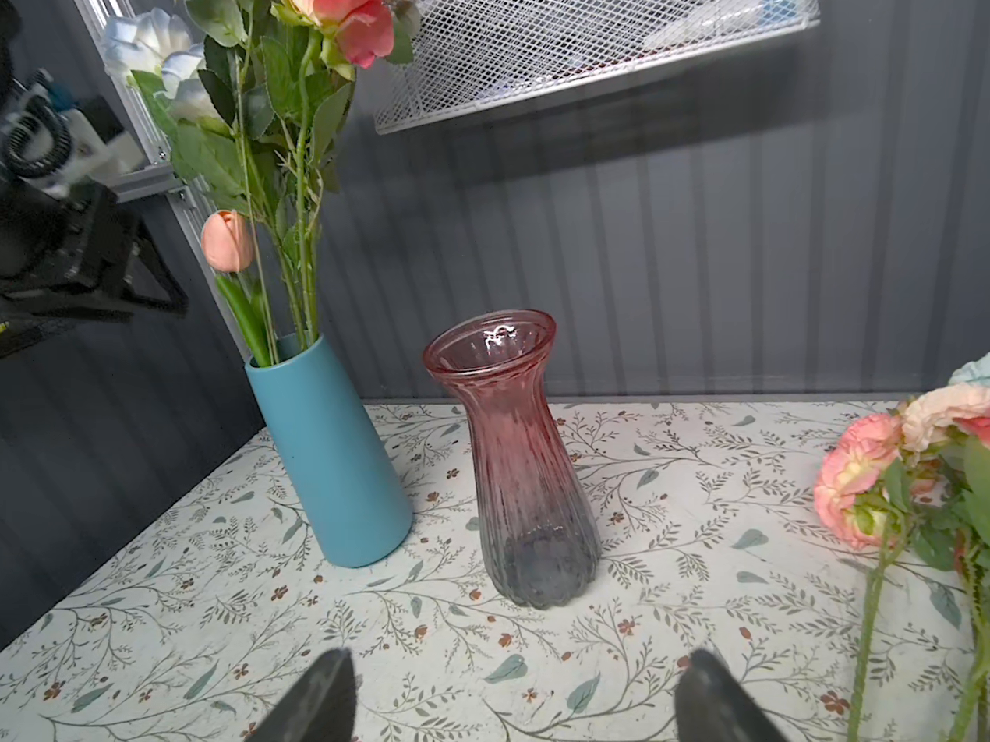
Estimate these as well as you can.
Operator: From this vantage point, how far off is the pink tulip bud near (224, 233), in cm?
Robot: The depth is 39.9 cm.
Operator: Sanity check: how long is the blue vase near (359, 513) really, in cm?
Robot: Roughly 22.0 cm.
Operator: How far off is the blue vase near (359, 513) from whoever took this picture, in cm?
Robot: Close to 49.9 cm.
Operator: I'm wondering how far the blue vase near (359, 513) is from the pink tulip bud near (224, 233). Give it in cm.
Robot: That's roughly 25.5 cm.
